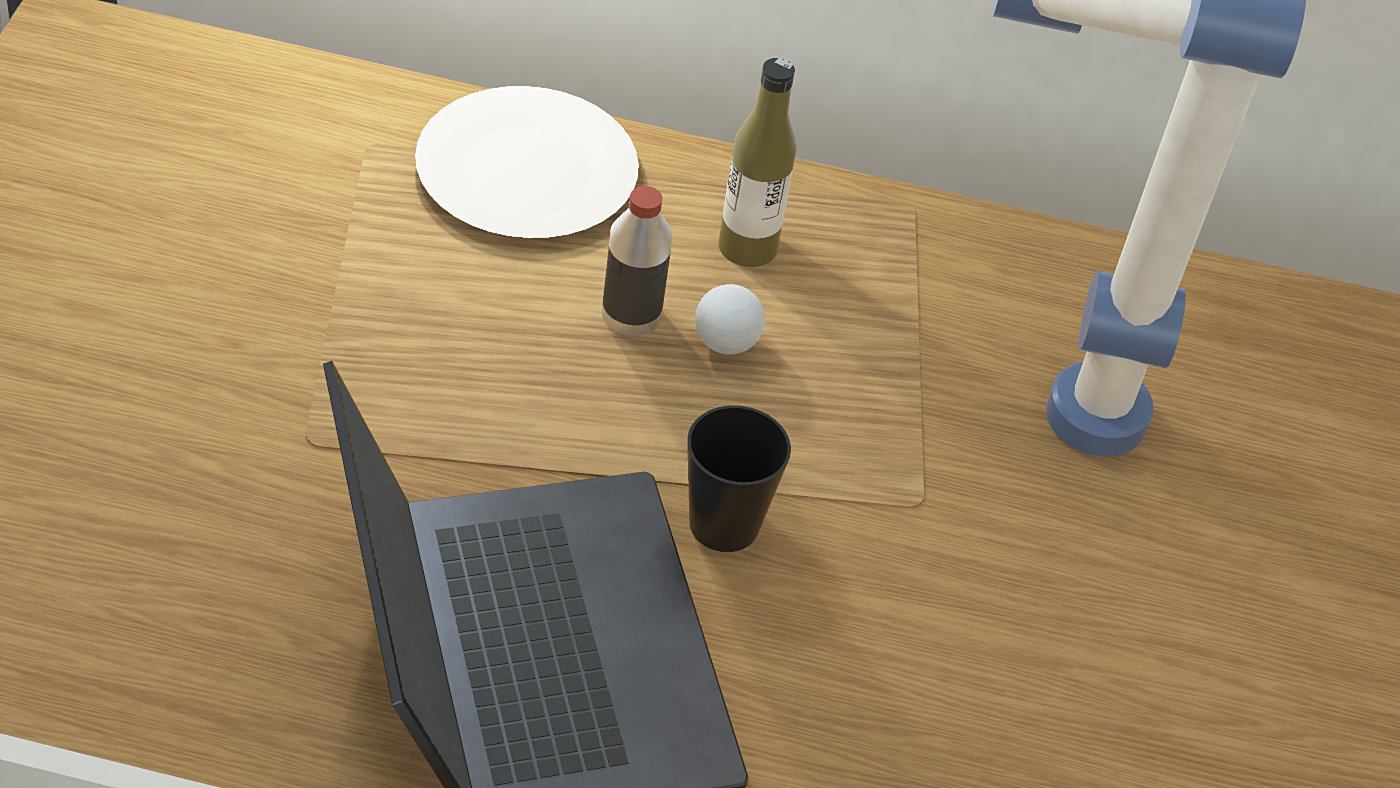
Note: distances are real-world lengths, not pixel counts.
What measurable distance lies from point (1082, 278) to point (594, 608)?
0.67m

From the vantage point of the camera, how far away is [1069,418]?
84.07 inches

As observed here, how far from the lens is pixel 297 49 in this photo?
7.920 ft

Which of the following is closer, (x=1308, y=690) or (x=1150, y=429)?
(x=1308, y=690)

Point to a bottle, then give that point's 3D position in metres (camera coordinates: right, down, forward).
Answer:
[637,265], at (-0.058, -0.119, 2.116)

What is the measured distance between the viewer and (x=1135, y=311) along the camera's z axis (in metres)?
2.03

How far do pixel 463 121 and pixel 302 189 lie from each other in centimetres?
18.6

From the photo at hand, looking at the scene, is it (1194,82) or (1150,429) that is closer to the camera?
(1194,82)

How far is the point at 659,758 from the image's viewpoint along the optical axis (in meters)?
1.86

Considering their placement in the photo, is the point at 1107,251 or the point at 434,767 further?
the point at 1107,251

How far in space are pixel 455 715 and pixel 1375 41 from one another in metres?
1.23

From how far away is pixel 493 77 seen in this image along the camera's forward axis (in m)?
2.69

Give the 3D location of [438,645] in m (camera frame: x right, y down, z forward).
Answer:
(-0.217, 0.209, 1.896)

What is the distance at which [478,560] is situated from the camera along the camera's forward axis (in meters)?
1.97

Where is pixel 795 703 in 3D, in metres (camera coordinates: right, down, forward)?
(0.081, 0.261, 1.927)

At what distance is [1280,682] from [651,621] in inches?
21.83

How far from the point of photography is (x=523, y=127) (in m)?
2.36

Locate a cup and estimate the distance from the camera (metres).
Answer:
(736, 458), 2.033 metres

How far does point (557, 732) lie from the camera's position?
1.86 m
